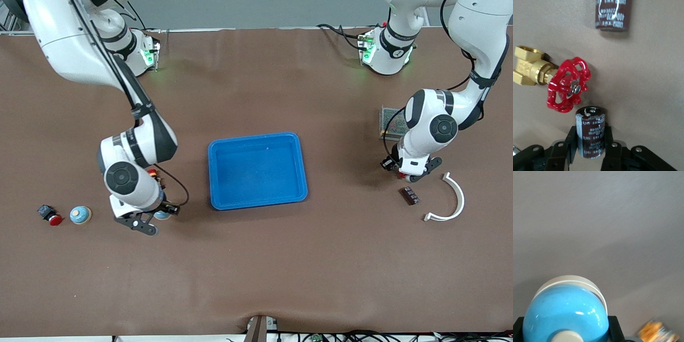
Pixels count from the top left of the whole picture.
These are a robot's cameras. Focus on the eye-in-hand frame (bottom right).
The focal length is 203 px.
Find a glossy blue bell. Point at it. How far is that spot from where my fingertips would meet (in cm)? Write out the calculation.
Where the fingertips would meet: pixel (567, 325), depth ≈ 16.4 cm
Glossy blue bell: pixel (566, 334), depth ≈ 11.5 cm
Ahead = object depth - fingertip depth = 11.5 - 16.4 = -4.9 cm
Right of the fingertips ≈ 0.3 cm
Down from the fingertips ≈ -1.2 cm
Total distance = sqrt(ahead^2 + right^2 + down^2) = sqrt((-4.9)^2 + 0.3^2 + (-1.2)^2) = 5.1 cm
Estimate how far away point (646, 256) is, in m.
0.241
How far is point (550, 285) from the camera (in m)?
0.144
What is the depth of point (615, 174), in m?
0.226
